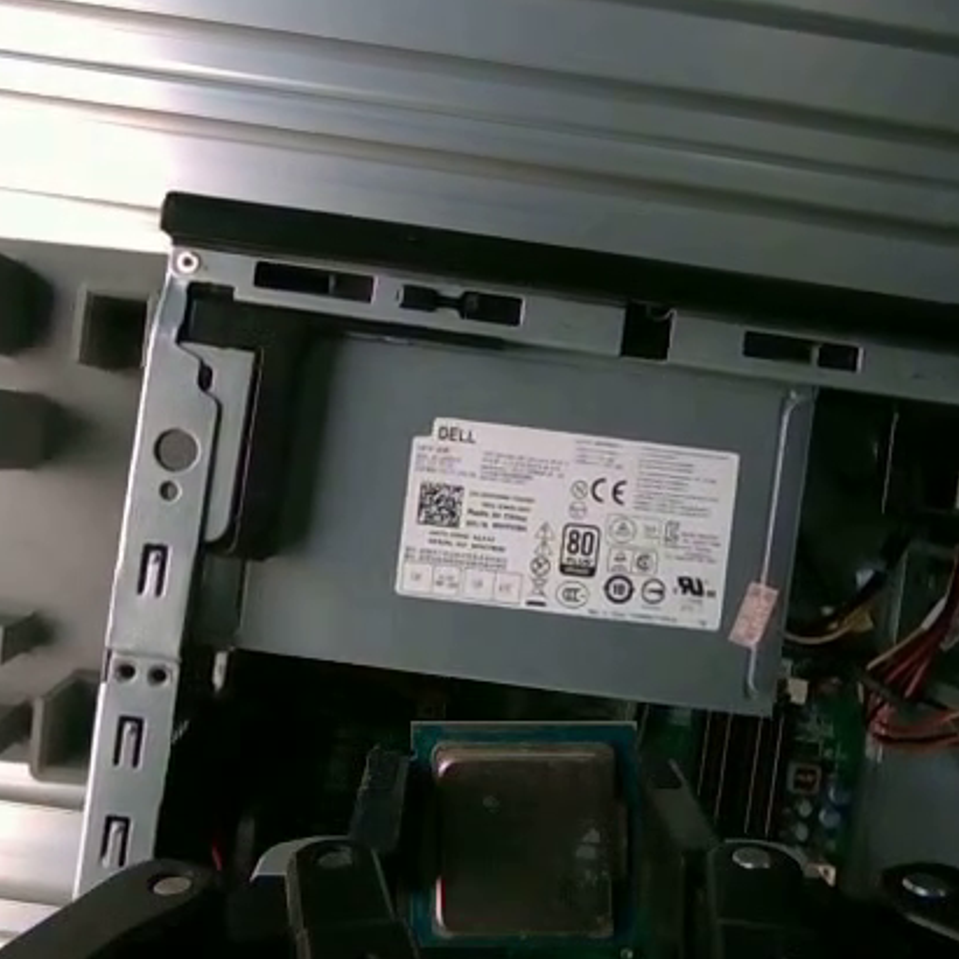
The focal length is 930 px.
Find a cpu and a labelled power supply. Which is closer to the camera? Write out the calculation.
Cpu: at (523, 838), depth ≈ 15.0 cm
Labelled power supply: at (512, 540), depth ≈ 21.8 cm
Comparison: 15.0 < 21.8
Answer: cpu
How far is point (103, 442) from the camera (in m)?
0.367
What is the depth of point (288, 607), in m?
0.217
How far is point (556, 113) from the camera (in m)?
0.380
